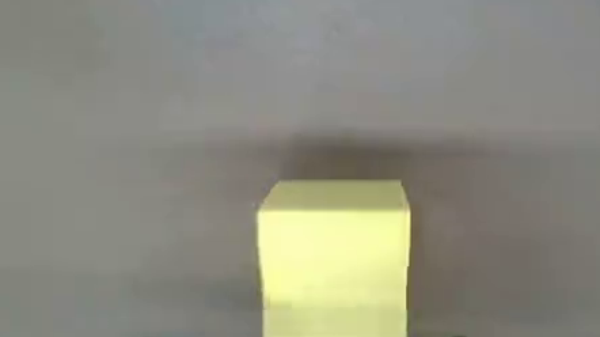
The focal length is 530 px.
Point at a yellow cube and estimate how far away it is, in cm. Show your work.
Position in the image: (333, 276)
Edges: (258, 267), (409, 267)
Size in the image = 409 - 258 = 151 px
True size ≈ 6.0 cm
Distance from the camera = focal length · true size / size in the image = 530 · 6.0 / 151 = 21.1 cm
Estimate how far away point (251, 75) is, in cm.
25.5
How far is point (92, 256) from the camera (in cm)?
27.6
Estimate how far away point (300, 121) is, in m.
0.259
